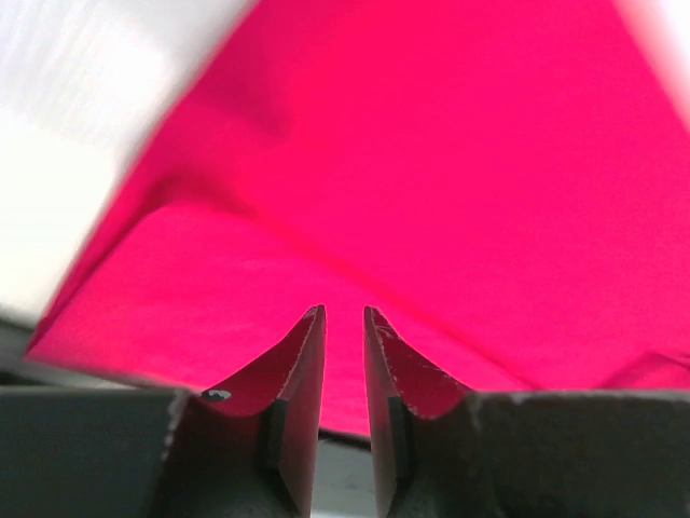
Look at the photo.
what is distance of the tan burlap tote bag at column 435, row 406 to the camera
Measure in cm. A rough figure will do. not in view
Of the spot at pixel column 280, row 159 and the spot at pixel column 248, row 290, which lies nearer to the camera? the spot at pixel column 280, row 159
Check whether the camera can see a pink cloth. yes
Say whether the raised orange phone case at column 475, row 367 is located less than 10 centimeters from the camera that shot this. not found
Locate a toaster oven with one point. not visible
